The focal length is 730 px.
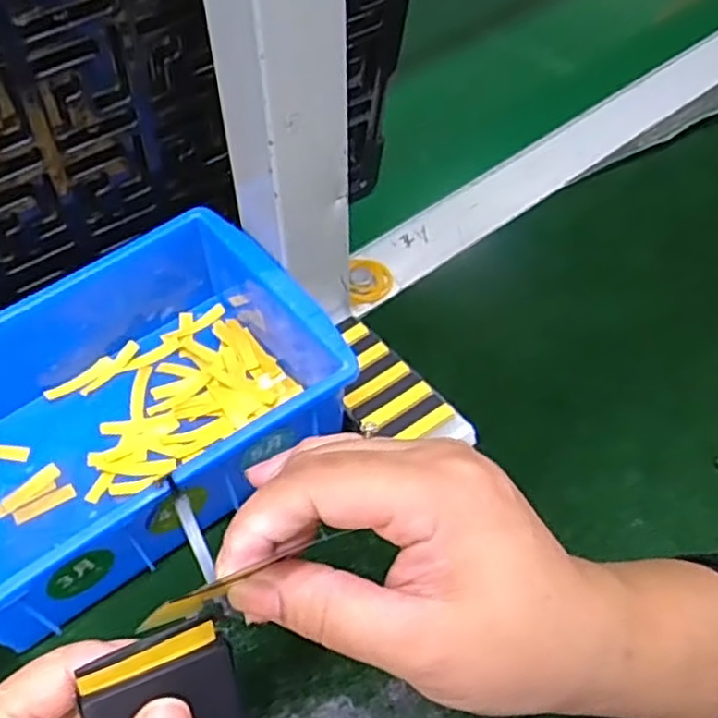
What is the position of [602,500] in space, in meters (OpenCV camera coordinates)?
(0.116, 0.068, 0.347)

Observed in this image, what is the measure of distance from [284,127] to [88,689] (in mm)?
217

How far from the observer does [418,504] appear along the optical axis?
0.612 feet

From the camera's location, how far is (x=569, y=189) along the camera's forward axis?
1.567ft

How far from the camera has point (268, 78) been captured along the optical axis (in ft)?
0.919

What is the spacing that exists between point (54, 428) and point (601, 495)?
274 millimetres

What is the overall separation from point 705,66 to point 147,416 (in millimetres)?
474

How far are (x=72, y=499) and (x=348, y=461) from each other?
0.206 meters

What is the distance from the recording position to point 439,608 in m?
0.184

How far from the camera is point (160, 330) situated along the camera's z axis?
398mm

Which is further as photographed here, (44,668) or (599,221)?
(599,221)

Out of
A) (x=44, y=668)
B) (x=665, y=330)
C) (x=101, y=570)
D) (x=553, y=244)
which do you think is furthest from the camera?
(x=553, y=244)

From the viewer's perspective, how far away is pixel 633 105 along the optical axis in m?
0.539

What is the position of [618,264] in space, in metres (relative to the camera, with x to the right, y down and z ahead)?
(0.152, -0.054, 0.440)

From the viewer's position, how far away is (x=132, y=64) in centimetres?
31.7

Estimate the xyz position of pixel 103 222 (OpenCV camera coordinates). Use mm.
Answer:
(-129, -68, 372)

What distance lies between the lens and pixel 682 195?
0.483 m

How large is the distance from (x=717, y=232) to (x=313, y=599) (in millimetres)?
379

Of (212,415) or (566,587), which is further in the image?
(212,415)

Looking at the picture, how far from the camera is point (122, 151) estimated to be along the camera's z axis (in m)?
0.351

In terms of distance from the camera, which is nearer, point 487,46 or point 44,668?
point 44,668

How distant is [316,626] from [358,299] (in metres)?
0.257

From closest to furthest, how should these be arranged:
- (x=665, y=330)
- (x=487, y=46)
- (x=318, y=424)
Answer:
(x=318, y=424)
(x=665, y=330)
(x=487, y=46)
